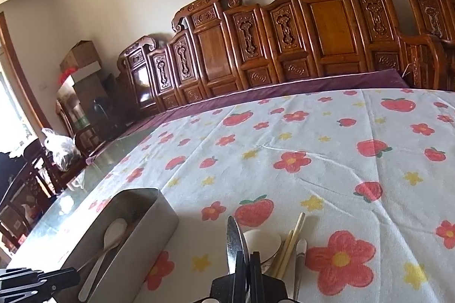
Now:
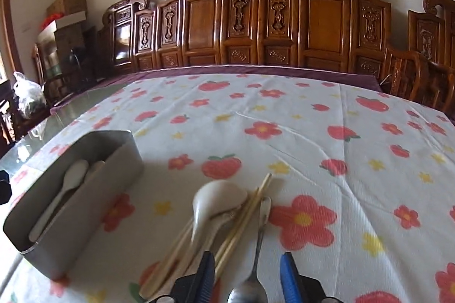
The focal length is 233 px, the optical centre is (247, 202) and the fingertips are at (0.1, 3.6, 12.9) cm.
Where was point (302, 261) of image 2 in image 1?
out of view
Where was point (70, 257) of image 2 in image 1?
out of view
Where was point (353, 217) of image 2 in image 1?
[393, 247]
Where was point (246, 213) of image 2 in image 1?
[282, 261]
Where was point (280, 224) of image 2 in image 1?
[317, 269]
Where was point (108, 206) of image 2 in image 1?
[148, 264]
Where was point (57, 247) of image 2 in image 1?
out of view
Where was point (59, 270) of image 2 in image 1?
out of view
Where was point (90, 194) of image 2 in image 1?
[130, 254]
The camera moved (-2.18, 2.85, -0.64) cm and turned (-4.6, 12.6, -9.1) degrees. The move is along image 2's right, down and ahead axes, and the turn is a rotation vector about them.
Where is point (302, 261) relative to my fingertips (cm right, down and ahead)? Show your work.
Same point in image 1: out of view, so can't triangulate
Depth by eye ≈ 19.0 cm
Right of the camera ≈ 4.7 cm
Down from the camera ≈ 5.0 cm
From the fingertips = (right, down, depth) - fingertips = (4.7, 5.0, 19.0) - (0.1, 3.6, 12.9) = (4.6, 1.4, 6.1) cm
Between the fingers? no
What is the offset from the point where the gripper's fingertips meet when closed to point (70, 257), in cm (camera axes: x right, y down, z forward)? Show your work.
Same point in image 1: out of view, so can't triangulate
Depth by eye ≈ 18.7 cm
Right of the camera ≈ -18.6 cm
Down from the camera ≈ 5.8 cm
From the fingertips = (right, down, depth) - fingertips = (-18.6, 5.8, 18.7) - (0.1, 3.6, 12.9) = (-18.7, 2.2, 5.8) cm
Between the fingers? no
